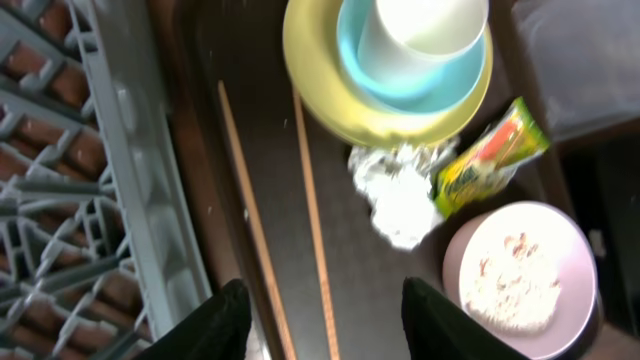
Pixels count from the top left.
### How broad is the snack wrapper at pixel [474, 178]?
1. 0.3 in 2. 0.9 in 3. 1.8 in 4. 0.5 in
3

### When you look at this picture and think about how far things are from the camera, which would you say is nearer, the light blue bowl at pixel [445, 88] or the small white cup at pixel [418, 31]?
1. the small white cup 2. the light blue bowl
1

### Depth reading at the yellow plate at pixel [367, 125]?
1. 5.5 in 2. 21.1 in 3. 10.7 in
3

### From the yellow plate at pixel [367, 125], how far is the snack wrapper at pixel [474, 178]?
1. 4.2 in 2. 8.1 in 3. 15.5 in 4. 29.8 in
1

